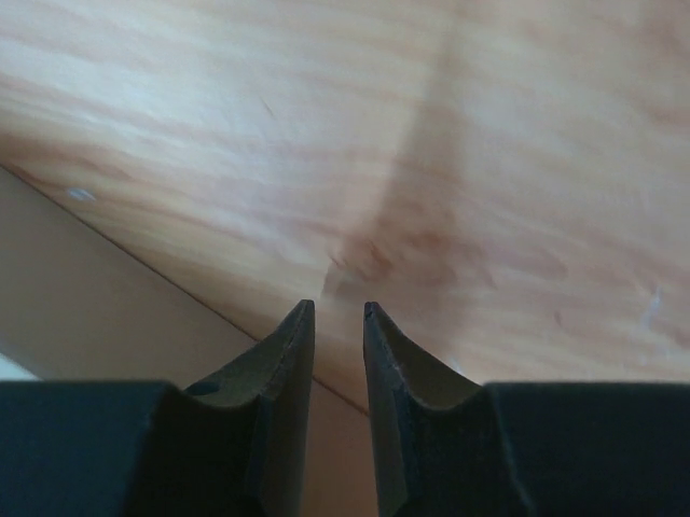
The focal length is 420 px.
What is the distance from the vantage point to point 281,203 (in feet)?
0.489

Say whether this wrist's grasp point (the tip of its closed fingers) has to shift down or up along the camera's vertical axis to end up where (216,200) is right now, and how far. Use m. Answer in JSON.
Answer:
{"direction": "up", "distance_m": 0.040}

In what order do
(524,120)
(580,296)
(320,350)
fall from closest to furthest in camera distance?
(524,120) < (580,296) < (320,350)

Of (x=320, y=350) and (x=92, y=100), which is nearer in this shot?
(x=92, y=100)

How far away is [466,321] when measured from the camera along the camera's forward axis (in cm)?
15.9

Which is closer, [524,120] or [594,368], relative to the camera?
[524,120]

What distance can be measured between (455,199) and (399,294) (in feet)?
0.136

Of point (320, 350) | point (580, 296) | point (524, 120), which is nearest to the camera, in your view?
point (524, 120)

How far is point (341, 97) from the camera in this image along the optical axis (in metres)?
0.131

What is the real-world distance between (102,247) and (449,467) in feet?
0.516

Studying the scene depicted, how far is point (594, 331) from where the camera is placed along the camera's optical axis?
5.99 inches

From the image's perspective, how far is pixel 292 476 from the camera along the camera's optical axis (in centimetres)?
9.5

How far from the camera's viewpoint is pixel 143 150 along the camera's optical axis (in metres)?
0.148

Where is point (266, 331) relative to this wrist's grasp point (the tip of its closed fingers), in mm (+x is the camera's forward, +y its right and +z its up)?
(26, -25, -12)

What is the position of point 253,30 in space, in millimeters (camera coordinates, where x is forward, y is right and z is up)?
(126, -27, 68)

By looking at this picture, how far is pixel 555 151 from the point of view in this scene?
0.420ft

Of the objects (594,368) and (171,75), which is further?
(594,368)

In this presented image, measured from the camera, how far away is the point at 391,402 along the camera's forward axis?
0.074 m

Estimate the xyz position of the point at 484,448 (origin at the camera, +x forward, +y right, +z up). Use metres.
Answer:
(0.037, 0.013, -0.017)

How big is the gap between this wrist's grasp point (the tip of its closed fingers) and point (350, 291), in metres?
0.016

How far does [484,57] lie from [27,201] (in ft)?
0.549

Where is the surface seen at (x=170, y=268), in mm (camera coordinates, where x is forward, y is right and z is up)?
(169, -69, -5)

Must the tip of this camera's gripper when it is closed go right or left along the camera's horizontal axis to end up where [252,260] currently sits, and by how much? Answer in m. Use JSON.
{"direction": "left", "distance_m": 0.028}

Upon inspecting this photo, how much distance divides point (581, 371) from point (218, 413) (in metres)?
0.160

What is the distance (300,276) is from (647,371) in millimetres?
136

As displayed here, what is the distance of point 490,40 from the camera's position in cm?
11.8

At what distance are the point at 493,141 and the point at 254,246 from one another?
0.091 metres
